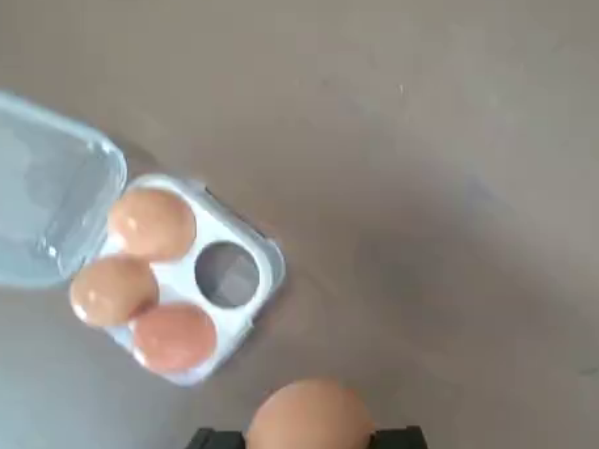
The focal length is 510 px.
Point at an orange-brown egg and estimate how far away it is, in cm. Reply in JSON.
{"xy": [115, 287], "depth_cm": 28.5}
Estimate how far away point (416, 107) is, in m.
0.28
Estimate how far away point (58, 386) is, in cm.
37.1
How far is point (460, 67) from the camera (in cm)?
27.3
